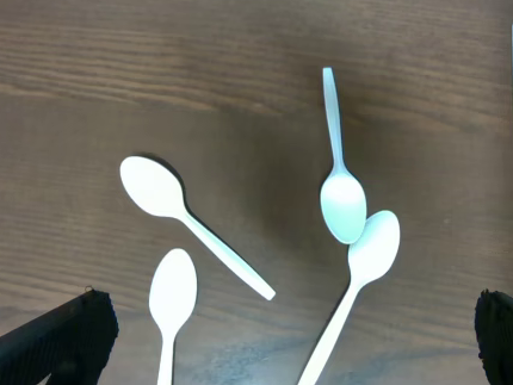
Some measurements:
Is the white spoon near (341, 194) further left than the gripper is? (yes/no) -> no
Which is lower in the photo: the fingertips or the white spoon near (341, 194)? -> the fingertips
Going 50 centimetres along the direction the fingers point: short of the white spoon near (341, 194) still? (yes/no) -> no
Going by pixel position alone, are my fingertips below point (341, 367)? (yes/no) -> no
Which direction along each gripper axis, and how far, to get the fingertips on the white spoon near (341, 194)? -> 4.2 centimetres right; 8.2 centimetres down; 21.0 centimetres forward
